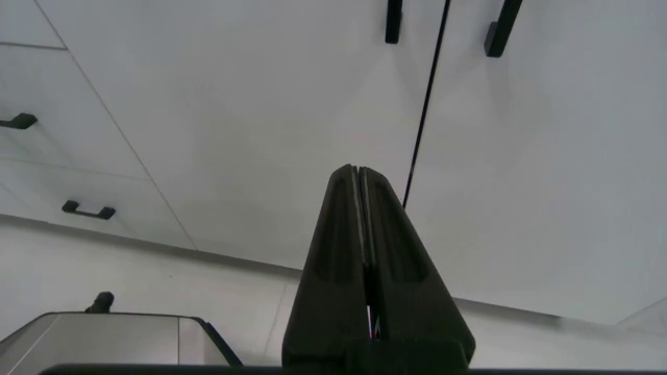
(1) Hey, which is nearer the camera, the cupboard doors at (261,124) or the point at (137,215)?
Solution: The cupboard doors at (261,124).
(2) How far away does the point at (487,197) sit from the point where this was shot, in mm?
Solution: 390 millimetres.
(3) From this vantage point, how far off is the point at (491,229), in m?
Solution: 0.435 metres.
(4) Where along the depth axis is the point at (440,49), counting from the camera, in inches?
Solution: 10.5 inches.
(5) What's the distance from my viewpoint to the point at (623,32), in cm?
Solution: 23.1 centimetres.
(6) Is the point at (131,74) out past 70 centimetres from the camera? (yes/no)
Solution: No.
